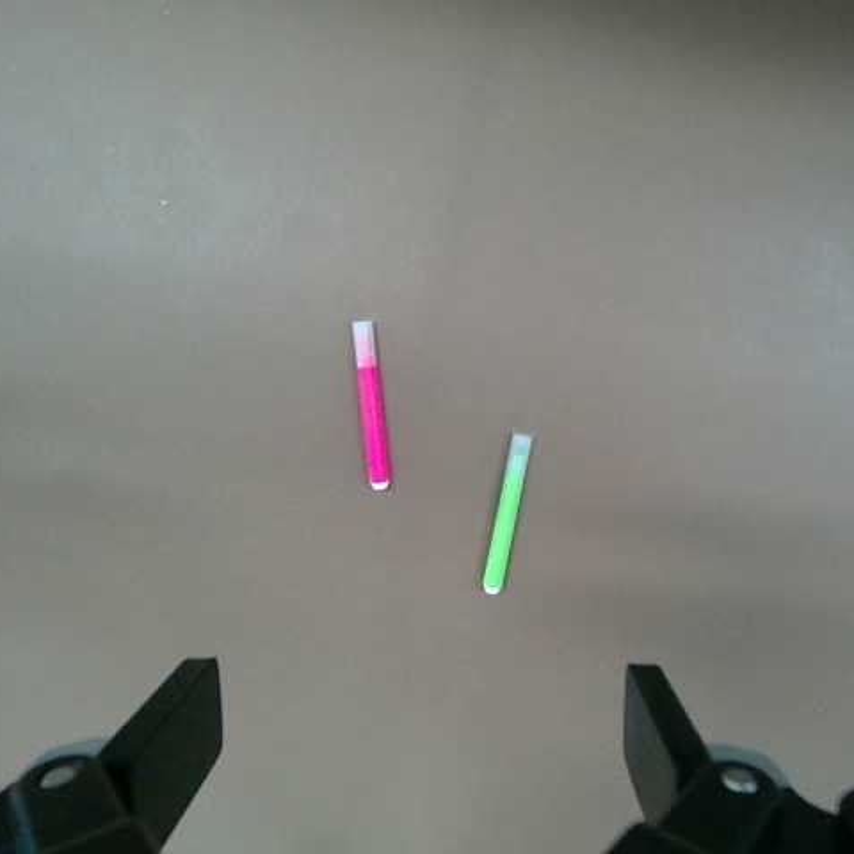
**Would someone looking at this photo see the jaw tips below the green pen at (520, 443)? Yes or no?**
yes

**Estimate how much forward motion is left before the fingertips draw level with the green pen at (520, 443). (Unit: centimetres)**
38.5

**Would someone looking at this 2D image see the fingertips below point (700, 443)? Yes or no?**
yes

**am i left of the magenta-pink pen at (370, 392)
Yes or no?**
no

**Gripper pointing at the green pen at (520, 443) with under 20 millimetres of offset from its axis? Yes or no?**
no

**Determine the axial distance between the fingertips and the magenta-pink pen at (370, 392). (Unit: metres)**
0.380

